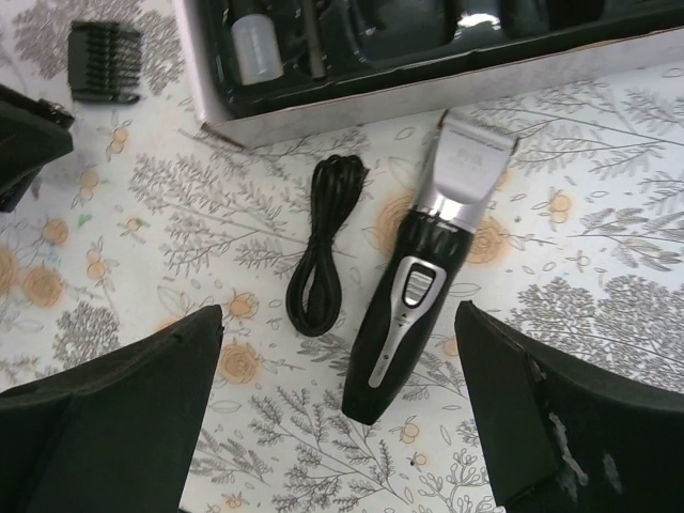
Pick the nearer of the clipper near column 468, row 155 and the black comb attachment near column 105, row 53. The clipper is closest.
